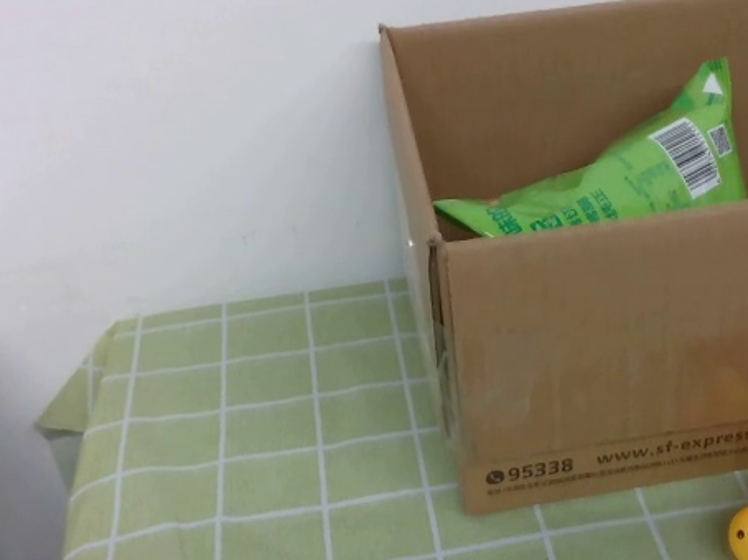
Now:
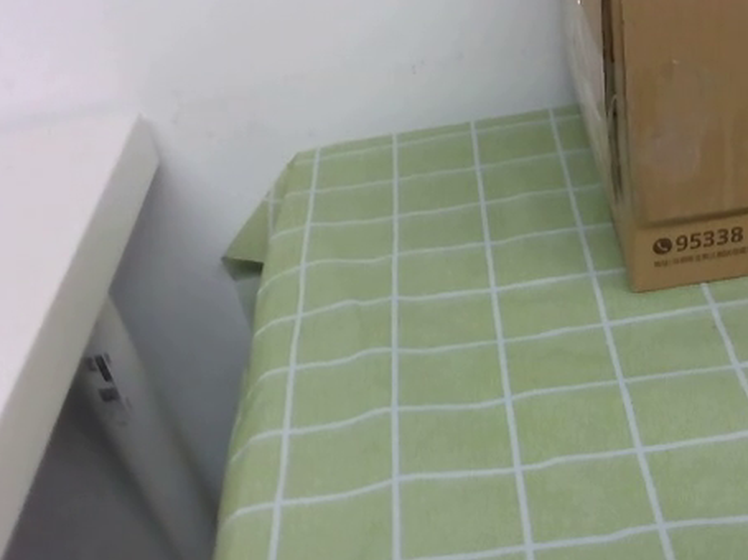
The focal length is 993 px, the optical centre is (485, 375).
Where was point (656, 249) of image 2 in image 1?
[489, 480]
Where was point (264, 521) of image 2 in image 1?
out of view
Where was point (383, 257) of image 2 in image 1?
[207, 464]
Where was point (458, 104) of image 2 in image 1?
[292, 275]
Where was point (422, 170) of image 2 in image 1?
[253, 351]
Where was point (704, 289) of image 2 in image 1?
[537, 512]
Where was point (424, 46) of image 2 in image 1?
[255, 222]
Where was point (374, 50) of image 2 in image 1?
[202, 224]
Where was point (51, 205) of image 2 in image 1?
out of view
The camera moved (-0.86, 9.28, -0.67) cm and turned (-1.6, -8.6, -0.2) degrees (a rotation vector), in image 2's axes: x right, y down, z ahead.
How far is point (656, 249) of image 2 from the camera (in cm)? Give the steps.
In image 1: (489, 480)
Lens distortion: small
Corrected for the turn = (489, 480) rotated by (1.6, 8.6, 0.2) degrees = (639, 453)
Parallax in y = 453 - 249 = 204 px
Pixels from centre = 453 - 375 = 78 px
Depth = (focal length * move down - pixels from centre * move ahead) / parallax = (993 * 9.28 - 78 * (-0.67)) / 204 = (9215.04 - (-52.26)) / 204 = 9267.3 / 204 = 45.4 cm
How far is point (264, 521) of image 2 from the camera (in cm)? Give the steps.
In image 1: out of view, so can't triangulate
Estimated depth ≈ 39.5 cm
